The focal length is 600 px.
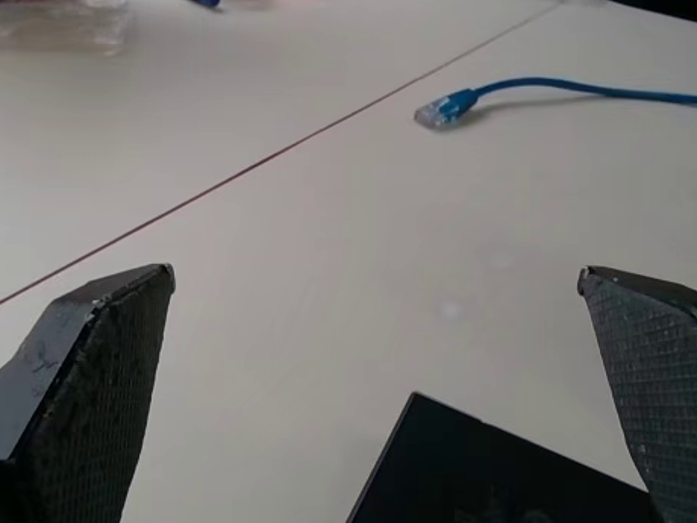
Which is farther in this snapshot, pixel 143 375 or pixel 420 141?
pixel 420 141

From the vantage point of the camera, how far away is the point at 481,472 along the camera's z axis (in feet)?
0.393

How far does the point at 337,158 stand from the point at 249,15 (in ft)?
0.632

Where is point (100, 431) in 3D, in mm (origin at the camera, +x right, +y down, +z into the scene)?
(-30, 20, 70)

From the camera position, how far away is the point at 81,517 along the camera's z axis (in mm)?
66

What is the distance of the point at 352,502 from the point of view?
128 mm

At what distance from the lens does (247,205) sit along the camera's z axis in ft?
0.709

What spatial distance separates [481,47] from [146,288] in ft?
1.163

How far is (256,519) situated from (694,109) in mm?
338

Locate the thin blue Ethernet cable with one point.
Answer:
[638, 96]

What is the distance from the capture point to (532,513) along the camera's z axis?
0.114 m

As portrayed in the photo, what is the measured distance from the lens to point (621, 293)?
9.1 centimetres

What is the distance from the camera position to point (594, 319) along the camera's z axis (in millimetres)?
101

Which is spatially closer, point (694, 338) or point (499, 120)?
point (694, 338)

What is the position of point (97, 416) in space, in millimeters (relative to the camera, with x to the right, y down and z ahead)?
(-30, 18, 70)

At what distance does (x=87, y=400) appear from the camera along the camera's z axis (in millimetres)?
67

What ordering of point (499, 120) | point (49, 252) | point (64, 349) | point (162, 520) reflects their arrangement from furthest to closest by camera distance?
point (499, 120)
point (49, 252)
point (162, 520)
point (64, 349)

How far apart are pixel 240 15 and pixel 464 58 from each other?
149 millimetres
